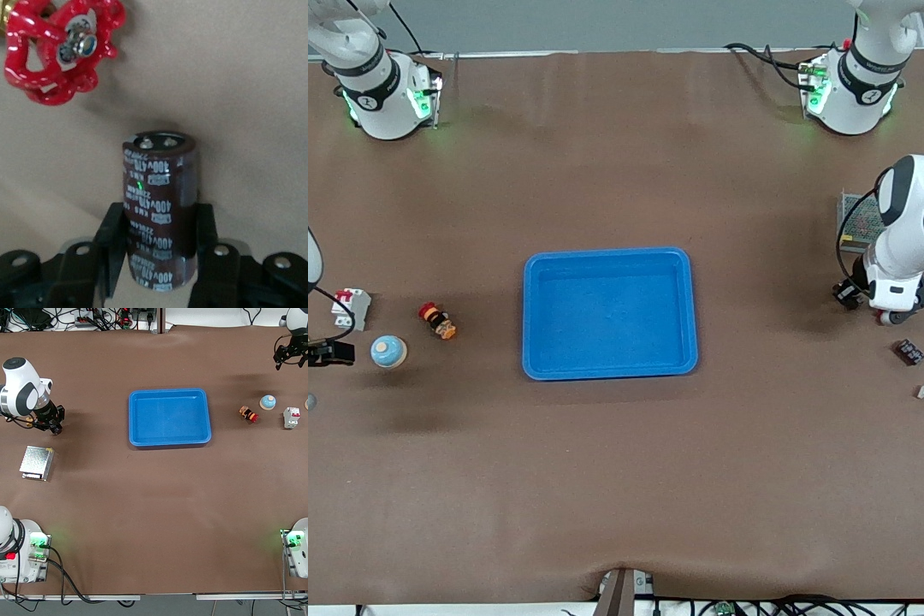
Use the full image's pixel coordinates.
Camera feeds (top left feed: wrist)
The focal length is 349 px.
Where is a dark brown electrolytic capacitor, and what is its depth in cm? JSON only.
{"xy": [159, 182], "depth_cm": 13.4}
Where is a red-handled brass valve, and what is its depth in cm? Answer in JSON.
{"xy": [61, 33], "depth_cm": 10.4}
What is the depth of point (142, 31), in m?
0.146
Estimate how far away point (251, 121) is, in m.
0.152
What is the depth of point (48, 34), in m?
0.102
